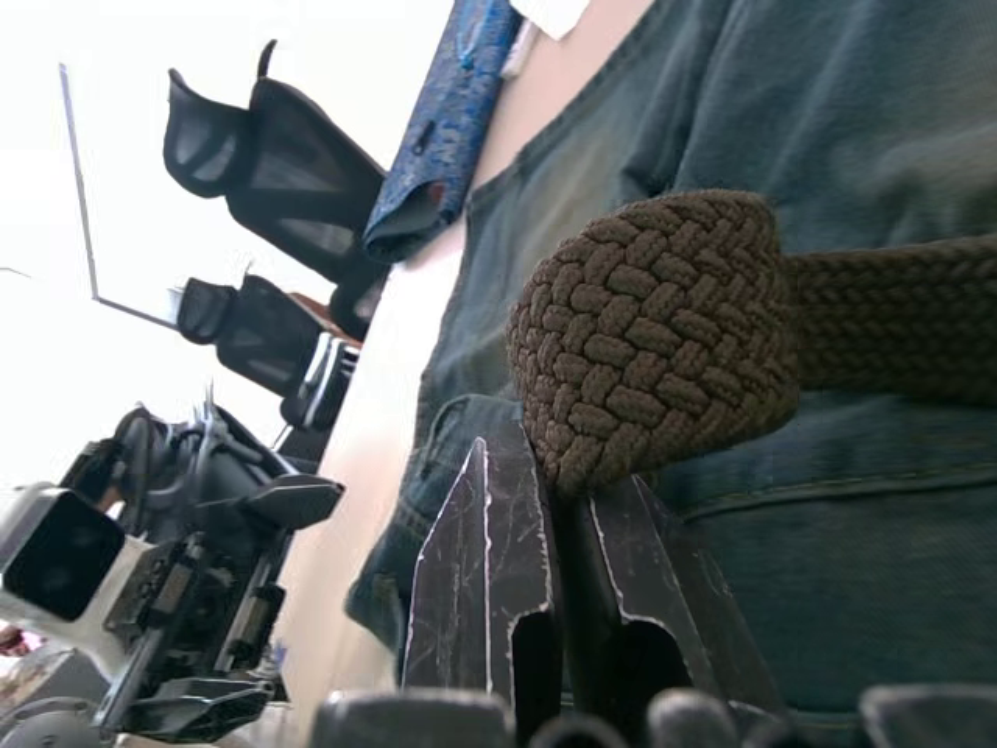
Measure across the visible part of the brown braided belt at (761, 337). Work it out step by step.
Real size: about 3.1 cm
Edges: (730, 192), (780, 425)
Apparent size = sqrt((780 - 730)^2 + (425 - 192)^2) = 238 px
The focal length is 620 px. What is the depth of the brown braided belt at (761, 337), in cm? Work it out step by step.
Depth = focal length * real size / apparent size = 620 * 3.1 / 238 = 8.1 cm
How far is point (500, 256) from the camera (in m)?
0.414
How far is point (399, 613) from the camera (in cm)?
29.6
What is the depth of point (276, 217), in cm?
129.7
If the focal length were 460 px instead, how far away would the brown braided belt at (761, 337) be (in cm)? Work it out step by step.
Depth = focal length * real size / apparent size = 460 * 3.1 / 238 = 6.0 cm
